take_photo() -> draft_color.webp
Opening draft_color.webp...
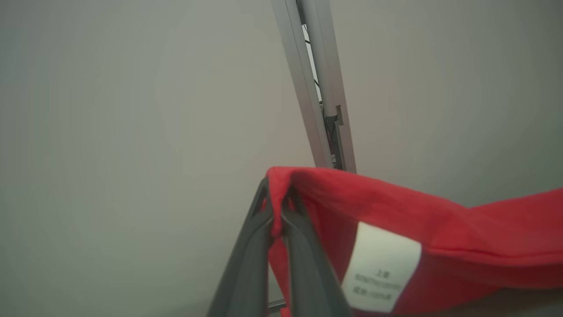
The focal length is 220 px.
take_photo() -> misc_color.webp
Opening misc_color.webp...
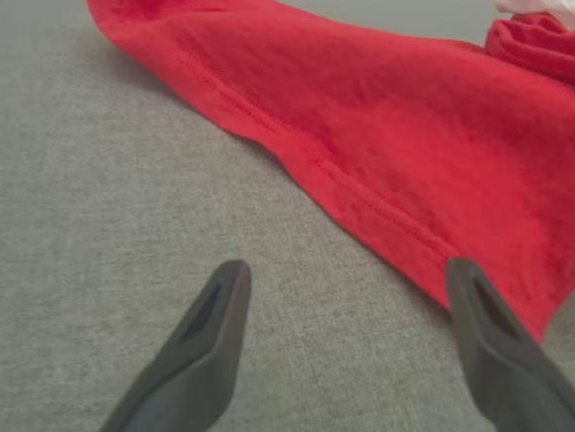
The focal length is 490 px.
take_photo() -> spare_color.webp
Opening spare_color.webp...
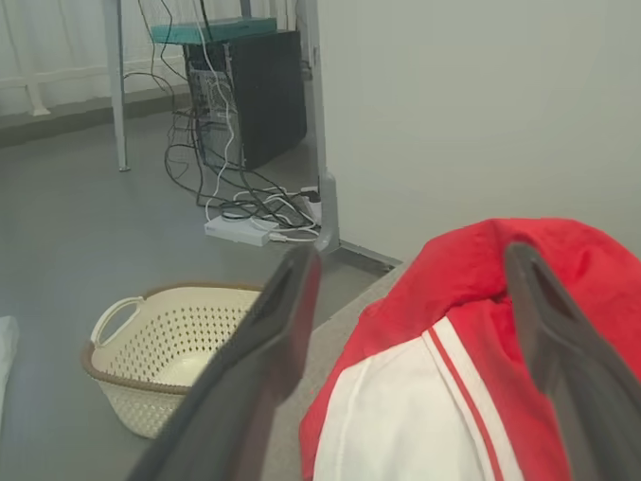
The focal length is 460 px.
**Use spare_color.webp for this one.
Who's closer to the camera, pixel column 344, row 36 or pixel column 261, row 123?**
Pixel column 344, row 36

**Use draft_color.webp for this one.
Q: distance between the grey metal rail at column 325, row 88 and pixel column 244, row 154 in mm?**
Roughly 160mm

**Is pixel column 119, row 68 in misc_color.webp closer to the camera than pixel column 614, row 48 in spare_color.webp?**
Yes

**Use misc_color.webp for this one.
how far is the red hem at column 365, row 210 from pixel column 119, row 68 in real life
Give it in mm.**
Roughly 144mm

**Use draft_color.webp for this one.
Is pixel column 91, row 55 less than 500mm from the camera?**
Yes

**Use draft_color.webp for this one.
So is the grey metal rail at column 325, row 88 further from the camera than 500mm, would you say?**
No

